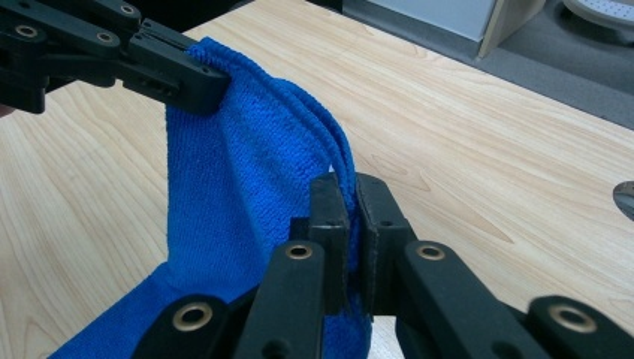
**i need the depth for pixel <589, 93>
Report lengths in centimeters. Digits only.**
121.1

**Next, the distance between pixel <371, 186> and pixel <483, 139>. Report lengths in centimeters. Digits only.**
25.8

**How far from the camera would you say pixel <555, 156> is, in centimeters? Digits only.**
29.3

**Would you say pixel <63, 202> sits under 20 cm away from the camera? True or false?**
false

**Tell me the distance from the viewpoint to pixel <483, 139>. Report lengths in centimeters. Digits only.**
31.0

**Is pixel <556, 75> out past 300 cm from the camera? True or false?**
false

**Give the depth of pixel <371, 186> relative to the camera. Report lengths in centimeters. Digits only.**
9.8

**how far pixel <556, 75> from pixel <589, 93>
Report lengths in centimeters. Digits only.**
13.7

